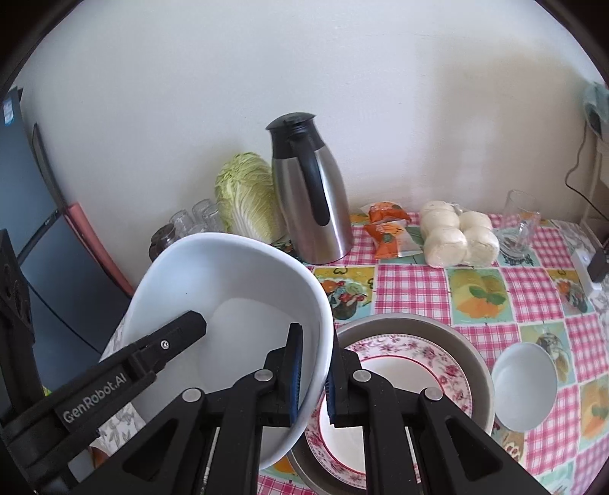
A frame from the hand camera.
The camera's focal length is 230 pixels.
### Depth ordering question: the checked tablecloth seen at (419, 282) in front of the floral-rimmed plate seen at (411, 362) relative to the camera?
no

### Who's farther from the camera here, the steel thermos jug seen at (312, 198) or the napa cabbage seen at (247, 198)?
the napa cabbage

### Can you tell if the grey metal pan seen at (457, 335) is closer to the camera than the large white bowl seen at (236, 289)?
no

